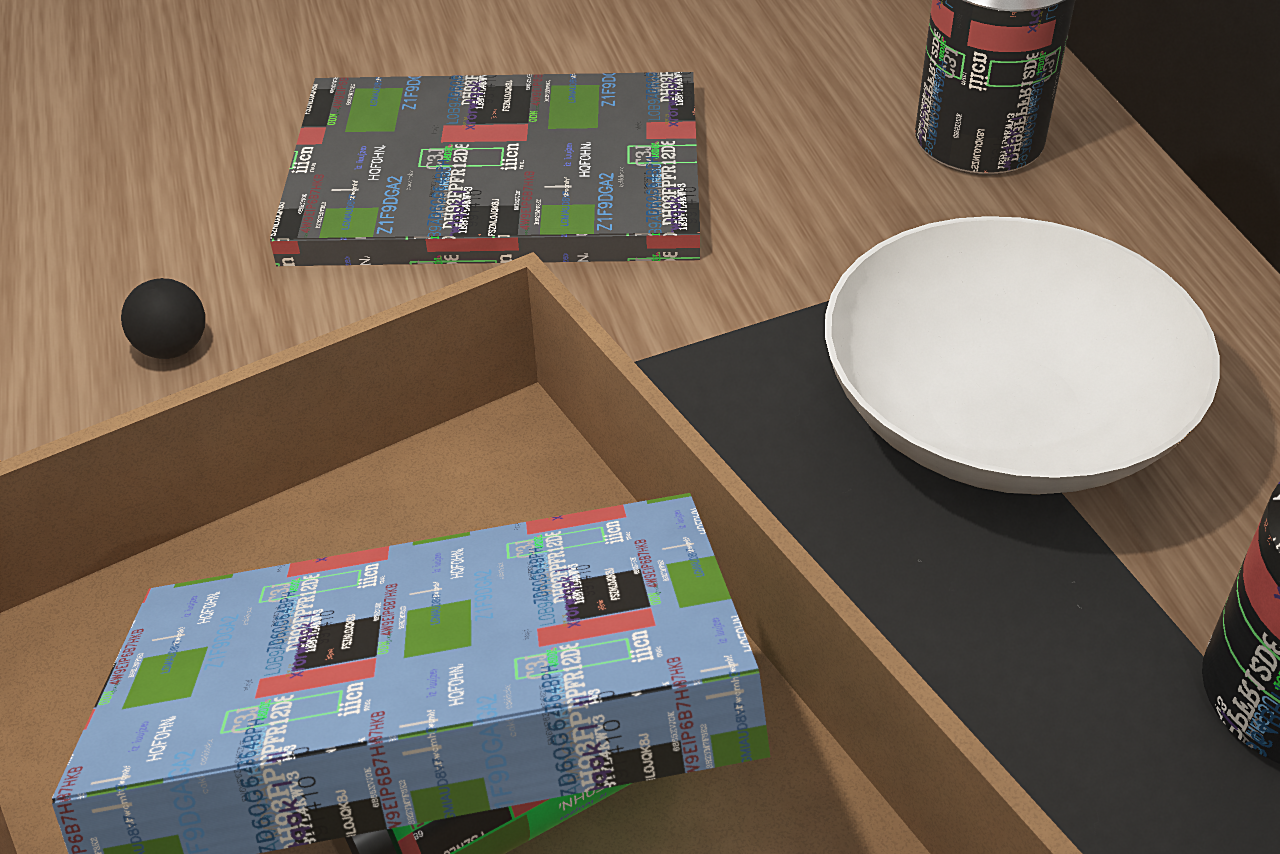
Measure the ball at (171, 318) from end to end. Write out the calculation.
Actual span ≈ 3.9 cm
Edge pixels: (121, 318), (204, 318)
Span in pixels = 204 − 121 = 83 px
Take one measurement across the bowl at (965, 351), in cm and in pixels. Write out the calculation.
Actual span ≈ 17.2 cm
Edge pixels: (827, 344), (1218, 366)
Span in pixels = √((1218 − 827)² + (366 − 344)²) = 392 px
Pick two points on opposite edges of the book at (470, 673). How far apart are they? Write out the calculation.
Actual span ≈ 20.2 cm
Edge pixels: (77, 743), (741, 625)
Span in pixels = √((741 − 77)² + (743 − 625)²) = 674 px
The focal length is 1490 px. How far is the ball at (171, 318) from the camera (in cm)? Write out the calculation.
Distance = focal length × actual span ÷ span in pixels = 1490 × 3.9 ÷ 83 = 70.0 cm
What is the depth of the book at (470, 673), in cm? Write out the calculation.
Distance = focal length × actual span ÷ span in pixels = 1490 × 20.2 ÷ 674 = 44.7 cm
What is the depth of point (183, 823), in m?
0.423
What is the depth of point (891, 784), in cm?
54.9
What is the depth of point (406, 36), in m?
0.955
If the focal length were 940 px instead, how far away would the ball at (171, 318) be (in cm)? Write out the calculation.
Distance = focal length × actual span ÷ span in pixels = 940 × 3.9 ÷ 83 = 44.2 cm
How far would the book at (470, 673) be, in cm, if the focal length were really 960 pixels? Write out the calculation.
Distance = focal length × actual span ÷ span in pixels = 960 × 20.2 ÷ 674 = 28.8 cm
